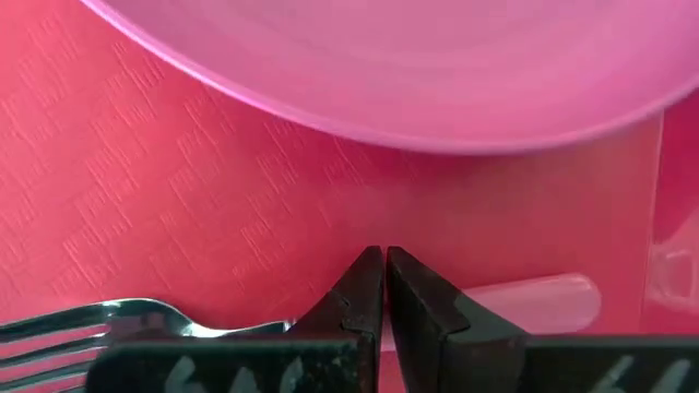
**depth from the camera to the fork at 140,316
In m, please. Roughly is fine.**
Depth: 0.10 metres.

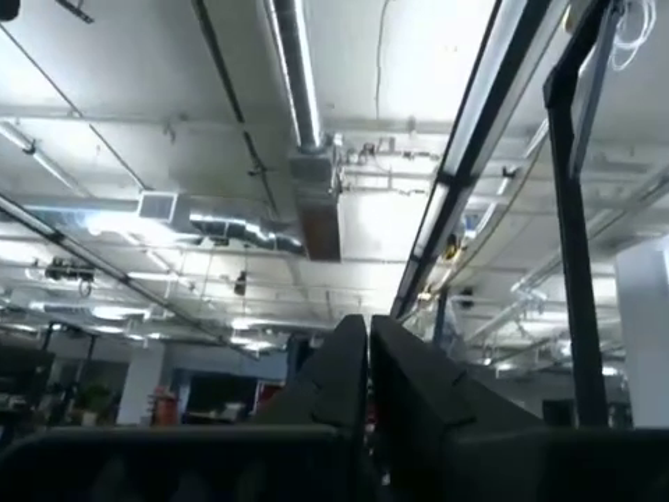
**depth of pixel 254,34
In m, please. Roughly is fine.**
Depth: 2.26 metres.

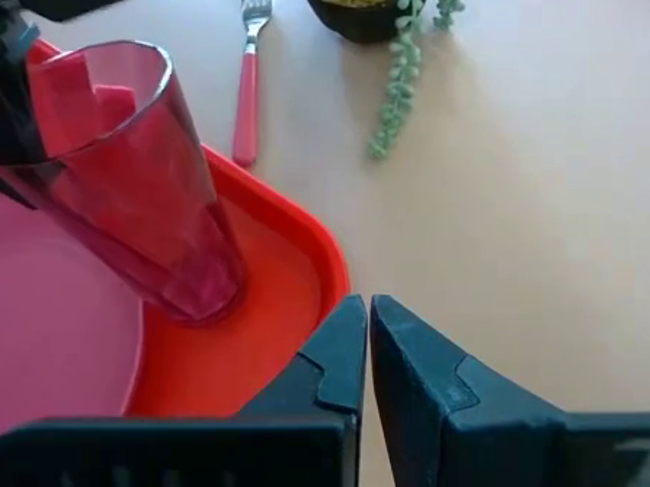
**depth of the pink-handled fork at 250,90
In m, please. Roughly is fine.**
Depth: 0.38 metres.

